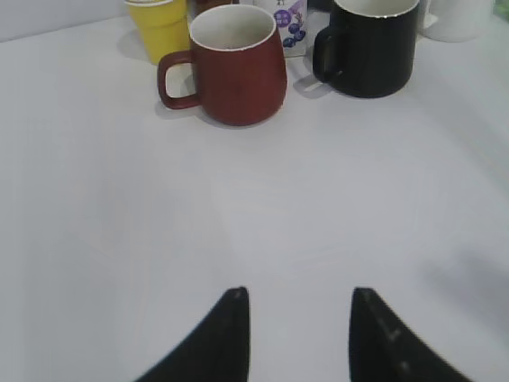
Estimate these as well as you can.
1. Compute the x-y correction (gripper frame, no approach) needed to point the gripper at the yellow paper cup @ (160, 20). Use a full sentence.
The alignment correction needed for the yellow paper cup @ (160, 20) in the end effector's frame is 5.3 inches left and 3.3 inches up.
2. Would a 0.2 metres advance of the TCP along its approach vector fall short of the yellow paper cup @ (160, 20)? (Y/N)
Y.
